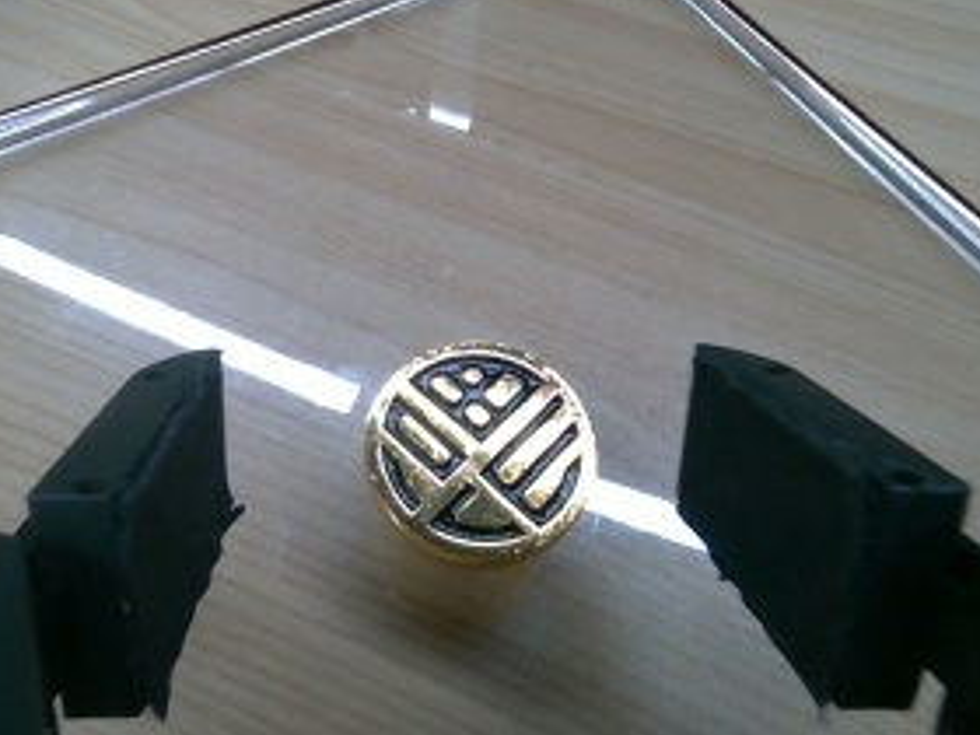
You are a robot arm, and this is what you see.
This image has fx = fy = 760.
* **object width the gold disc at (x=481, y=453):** 33 millimeters
